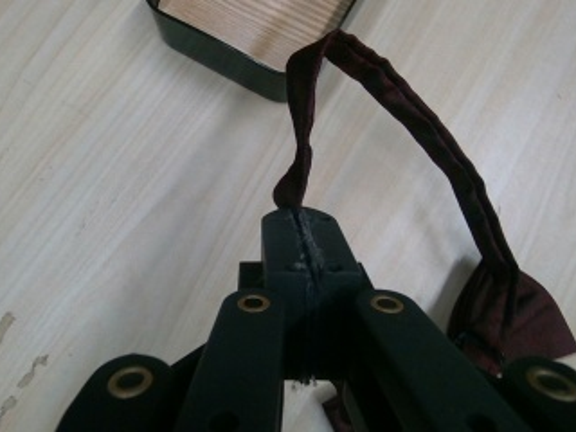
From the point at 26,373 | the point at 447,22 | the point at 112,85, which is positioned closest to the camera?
the point at 26,373

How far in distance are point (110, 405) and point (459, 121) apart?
0.225m

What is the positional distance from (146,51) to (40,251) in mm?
122

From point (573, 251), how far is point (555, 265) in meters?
0.013

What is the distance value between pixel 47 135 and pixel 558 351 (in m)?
0.283

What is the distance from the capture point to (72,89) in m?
0.205

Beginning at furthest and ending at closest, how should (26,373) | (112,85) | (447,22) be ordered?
(447,22)
(112,85)
(26,373)

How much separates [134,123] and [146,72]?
30 millimetres

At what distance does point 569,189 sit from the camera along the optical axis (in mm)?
223

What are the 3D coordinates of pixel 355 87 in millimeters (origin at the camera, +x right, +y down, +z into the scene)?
(37, -72, 222)

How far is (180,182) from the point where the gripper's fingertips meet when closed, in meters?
0.108

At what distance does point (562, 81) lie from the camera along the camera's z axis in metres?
0.236

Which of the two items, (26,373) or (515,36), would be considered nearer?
(26,373)

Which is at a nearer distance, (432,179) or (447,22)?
(432,179)

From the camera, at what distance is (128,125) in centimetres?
20.5

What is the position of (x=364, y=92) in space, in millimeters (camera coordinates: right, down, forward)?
(42, -69, 222)

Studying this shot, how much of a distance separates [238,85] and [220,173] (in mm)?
52

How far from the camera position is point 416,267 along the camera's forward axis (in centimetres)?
20.7

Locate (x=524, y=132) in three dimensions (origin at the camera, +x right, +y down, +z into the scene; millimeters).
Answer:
(132, -47, 227)

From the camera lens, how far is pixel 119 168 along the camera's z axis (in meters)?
0.200

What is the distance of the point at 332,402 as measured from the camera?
186mm

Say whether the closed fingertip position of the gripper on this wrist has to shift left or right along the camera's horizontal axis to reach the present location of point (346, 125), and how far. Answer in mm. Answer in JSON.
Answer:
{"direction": "right", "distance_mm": 30}

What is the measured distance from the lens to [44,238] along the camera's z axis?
189 millimetres

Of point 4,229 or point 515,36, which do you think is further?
point 515,36

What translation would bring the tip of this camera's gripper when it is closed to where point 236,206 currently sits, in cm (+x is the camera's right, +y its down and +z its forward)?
(-2.9, -1.3, 8.9)

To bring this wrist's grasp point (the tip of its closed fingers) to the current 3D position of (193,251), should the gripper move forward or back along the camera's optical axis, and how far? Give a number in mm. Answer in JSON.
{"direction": "forward", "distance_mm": 82}

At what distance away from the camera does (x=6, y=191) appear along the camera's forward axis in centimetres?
19.1
